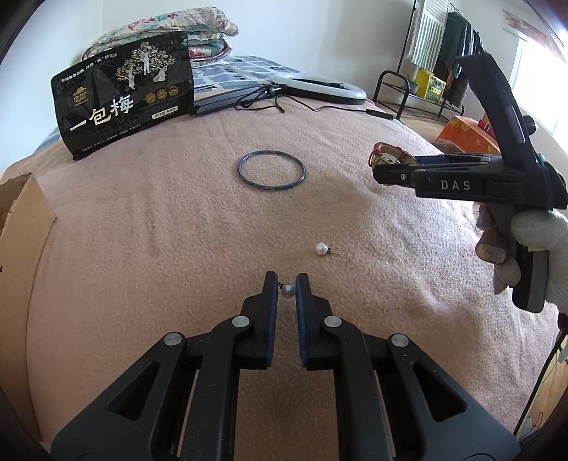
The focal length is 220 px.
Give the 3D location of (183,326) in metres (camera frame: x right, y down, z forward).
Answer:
(-0.060, 0.061, 0.110)

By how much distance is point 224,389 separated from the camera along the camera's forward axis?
0.147 feet

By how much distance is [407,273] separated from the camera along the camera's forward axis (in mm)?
152

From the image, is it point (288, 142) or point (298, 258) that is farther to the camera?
point (288, 142)

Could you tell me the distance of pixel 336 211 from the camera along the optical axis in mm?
188

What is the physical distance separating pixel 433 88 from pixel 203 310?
2.39 m

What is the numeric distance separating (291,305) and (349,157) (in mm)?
200

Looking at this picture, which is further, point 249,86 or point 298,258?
point 249,86

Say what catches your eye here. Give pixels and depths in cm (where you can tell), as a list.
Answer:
- blue bangle (271, 172)
- cardboard box (26, 212)
- bed (159, 230): 15.3 cm

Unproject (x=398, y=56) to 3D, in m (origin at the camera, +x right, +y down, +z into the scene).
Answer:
(1.146, -1.686, 1.494)

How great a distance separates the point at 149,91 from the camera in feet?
0.80

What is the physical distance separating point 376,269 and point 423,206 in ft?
0.39

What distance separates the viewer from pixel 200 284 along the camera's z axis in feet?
0.42

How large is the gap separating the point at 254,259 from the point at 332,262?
55 mm

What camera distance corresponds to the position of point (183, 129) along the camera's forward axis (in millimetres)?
271

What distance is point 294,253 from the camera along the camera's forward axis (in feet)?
0.51

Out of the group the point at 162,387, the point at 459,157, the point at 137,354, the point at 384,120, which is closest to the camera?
the point at 162,387

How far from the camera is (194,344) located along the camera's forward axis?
67 millimetres
